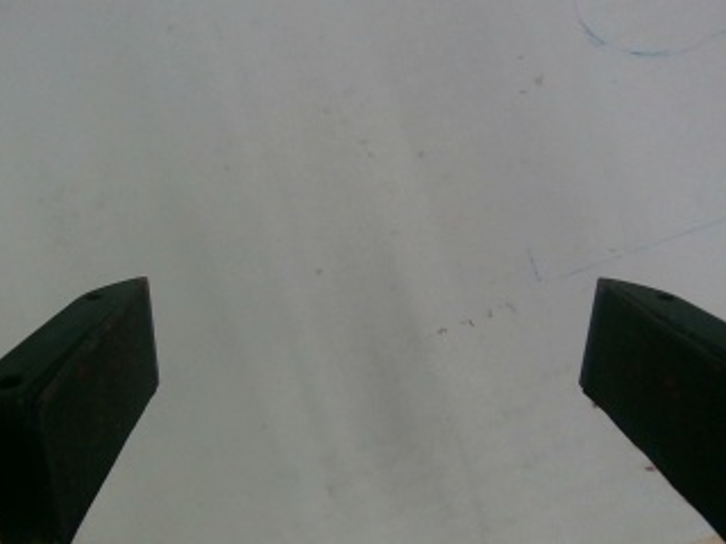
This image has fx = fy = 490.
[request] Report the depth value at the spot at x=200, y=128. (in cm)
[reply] 20.6 cm
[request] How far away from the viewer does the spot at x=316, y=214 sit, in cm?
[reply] 20.8 cm
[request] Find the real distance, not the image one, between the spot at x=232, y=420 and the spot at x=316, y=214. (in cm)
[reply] 9.5 cm
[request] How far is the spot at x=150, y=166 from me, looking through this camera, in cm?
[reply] 20.5 cm
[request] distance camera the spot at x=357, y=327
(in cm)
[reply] 20.8 cm
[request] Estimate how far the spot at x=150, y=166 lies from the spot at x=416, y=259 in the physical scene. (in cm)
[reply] 12.0 cm
